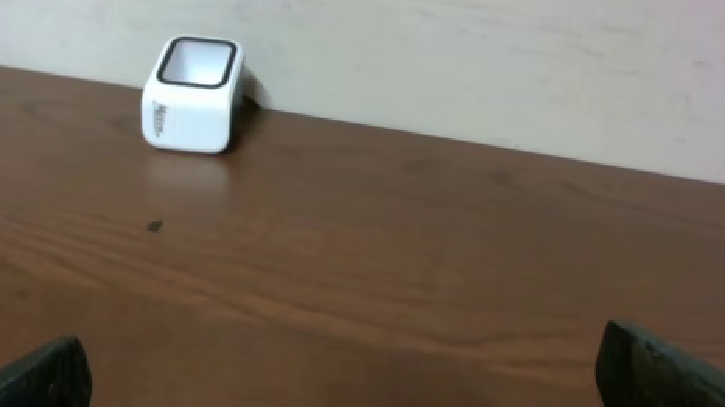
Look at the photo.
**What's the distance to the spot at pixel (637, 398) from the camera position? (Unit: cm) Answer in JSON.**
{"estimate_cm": 8.8}

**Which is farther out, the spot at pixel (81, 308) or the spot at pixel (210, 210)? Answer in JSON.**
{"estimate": "spot at pixel (210, 210)"}

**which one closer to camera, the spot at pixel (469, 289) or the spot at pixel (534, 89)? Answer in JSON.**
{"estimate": "spot at pixel (469, 289)"}

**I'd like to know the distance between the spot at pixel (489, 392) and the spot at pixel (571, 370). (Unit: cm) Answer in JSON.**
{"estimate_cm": 6.1}

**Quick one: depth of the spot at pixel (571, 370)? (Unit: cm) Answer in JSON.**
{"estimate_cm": 32.1}

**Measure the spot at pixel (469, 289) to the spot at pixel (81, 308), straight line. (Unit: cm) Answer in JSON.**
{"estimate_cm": 26.1}

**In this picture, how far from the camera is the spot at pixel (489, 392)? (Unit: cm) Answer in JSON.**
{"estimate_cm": 29.8}

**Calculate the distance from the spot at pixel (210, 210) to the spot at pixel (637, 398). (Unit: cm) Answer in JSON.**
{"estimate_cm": 37.0}

